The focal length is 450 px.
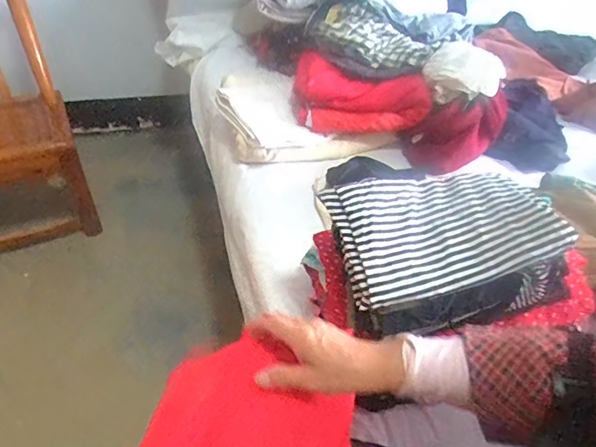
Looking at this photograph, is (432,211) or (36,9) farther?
(36,9)

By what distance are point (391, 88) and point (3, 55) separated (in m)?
1.071

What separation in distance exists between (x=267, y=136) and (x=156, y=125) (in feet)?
2.937

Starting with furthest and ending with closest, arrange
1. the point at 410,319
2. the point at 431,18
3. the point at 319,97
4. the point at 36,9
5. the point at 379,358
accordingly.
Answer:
1. the point at 36,9
2. the point at 431,18
3. the point at 319,97
4. the point at 410,319
5. the point at 379,358

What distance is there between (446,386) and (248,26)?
3.717 feet

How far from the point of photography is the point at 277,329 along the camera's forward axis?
44.0 centimetres

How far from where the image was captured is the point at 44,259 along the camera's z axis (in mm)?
1319

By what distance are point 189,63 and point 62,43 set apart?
68.0cm

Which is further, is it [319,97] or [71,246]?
[71,246]

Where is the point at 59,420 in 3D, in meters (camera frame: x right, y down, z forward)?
(-0.551, 0.454, 1.039)

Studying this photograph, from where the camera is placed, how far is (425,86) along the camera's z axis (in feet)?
3.082

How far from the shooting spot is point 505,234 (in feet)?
1.637

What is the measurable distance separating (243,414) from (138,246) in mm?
1062

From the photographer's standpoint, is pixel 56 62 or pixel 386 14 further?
pixel 56 62

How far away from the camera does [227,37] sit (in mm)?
1305

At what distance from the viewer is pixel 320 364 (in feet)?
1.339

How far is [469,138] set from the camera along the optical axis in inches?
38.47

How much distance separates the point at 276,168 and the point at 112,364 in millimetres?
661

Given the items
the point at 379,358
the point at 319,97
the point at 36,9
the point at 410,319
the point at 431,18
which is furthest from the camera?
the point at 36,9

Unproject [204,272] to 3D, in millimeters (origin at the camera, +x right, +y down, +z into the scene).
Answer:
(-269, 140, 1288)

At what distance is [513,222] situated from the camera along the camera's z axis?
503mm

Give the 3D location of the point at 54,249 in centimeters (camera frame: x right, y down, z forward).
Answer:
(-72.1, 7.8, 133.3)

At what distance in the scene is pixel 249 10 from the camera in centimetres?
120.2
